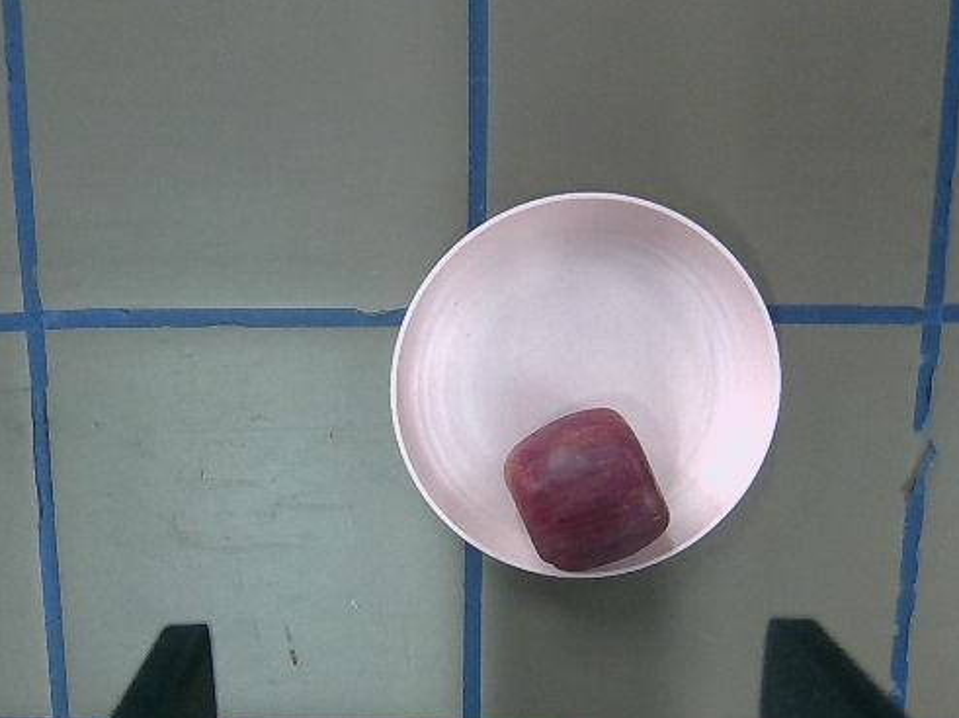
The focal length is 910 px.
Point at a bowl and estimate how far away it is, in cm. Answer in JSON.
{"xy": [581, 301], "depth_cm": 48.1}
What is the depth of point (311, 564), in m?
0.52
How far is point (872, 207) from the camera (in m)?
0.47
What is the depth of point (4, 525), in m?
0.52
